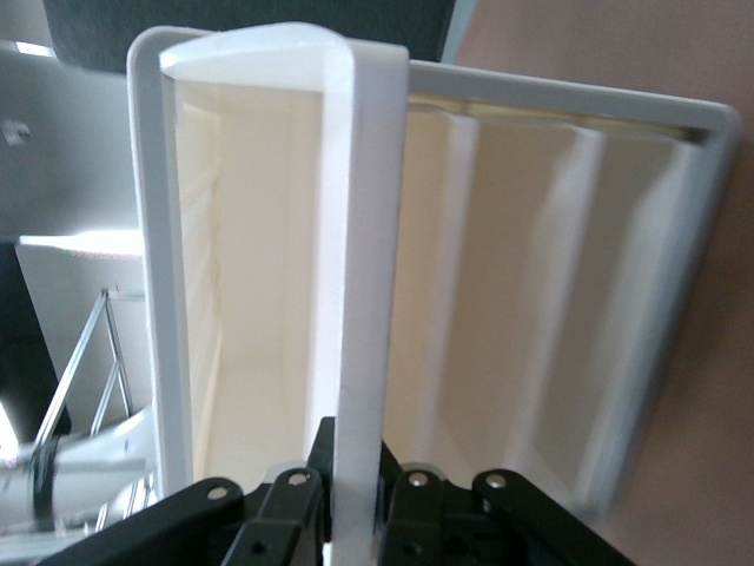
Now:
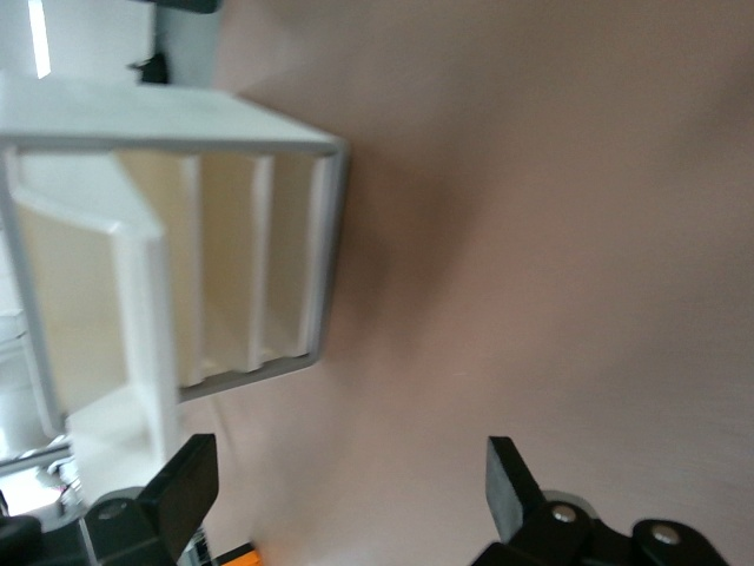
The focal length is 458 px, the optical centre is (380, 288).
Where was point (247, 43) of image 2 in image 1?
[498, 56]
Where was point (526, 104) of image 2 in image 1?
out of view
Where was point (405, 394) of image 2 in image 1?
out of view
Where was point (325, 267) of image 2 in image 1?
[654, 355]
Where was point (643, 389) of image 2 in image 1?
out of view
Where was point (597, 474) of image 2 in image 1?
out of view
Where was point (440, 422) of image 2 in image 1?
out of view
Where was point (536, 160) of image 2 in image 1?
out of view
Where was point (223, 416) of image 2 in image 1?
hidden
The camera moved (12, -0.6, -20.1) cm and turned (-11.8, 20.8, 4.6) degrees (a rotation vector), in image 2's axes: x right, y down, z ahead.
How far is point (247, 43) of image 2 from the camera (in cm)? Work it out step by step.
Match in image 1: (498, 56)
Lens distortion: small
Without the rotation = (498, 56) rotated by (11.8, -20.8, -4.6) degrees = (308, -75)
Shift in y = -75 - 43 = -118 px
Pixels from centre = -75 - 288 = -363 px
Depth = (focal length * move down - pixels from centre * move ahead) / shift = (458 * (-0.6) - (-363) * (-20.1)) / (-118) = (-274.8 - 7296.3) / (-118) = -7571.1 / (-118) = 64.2 cm
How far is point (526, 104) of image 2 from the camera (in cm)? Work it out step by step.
Match in image 1: out of view, so can't triangulate
Depth by eye ≈ 29.8 cm
